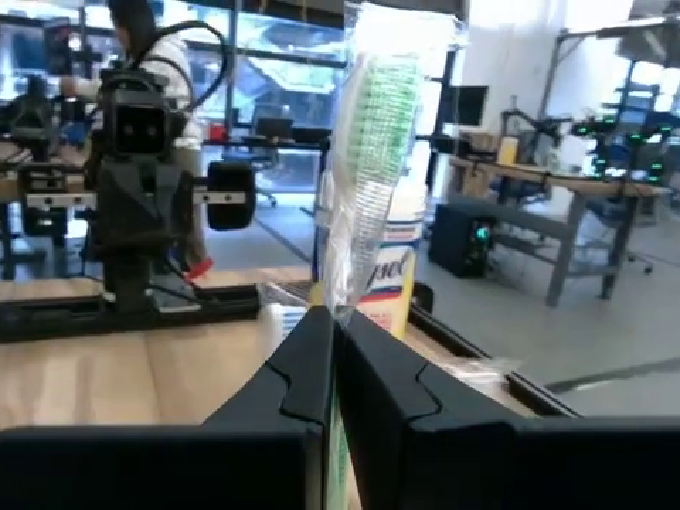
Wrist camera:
Input: Is the wrapped toothbrush at (373, 170) nearer than 30 centimeters to the camera or not? Yes or no?
Output: Yes.
Input: Is the spot at pixel (31, 250) nearer than 190 centimeters to the camera or not? Yes or no?
Output: No.
Input: Is the spot at pixel (500, 231) nearer than 200 centimeters to the camera or not? Yes or no?
Output: No.
Input: Is the spot at pixel (534, 145) nearer than 270 centimeters to the camera or not? Yes or no?
Output: No.
Input: Is the spot at pixel (519, 98) nearer than 350 centimeters to the camera or not? Yes or no?
Output: No.
